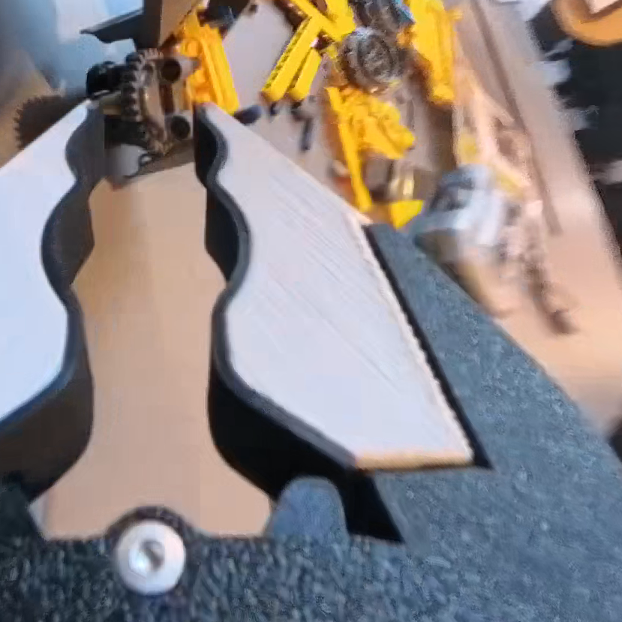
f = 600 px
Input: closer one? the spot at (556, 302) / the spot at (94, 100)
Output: the spot at (94, 100)
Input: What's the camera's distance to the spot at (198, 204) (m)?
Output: 0.239 metres
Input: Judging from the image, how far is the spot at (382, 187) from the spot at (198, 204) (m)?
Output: 0.133 metres
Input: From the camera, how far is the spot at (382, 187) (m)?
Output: 0.341 metres
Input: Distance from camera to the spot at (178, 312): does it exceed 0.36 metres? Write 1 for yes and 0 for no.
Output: 0
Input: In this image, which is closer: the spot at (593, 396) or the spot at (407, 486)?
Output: the spot at (407, 486)
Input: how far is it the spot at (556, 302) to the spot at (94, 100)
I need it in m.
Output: 0.461 metres
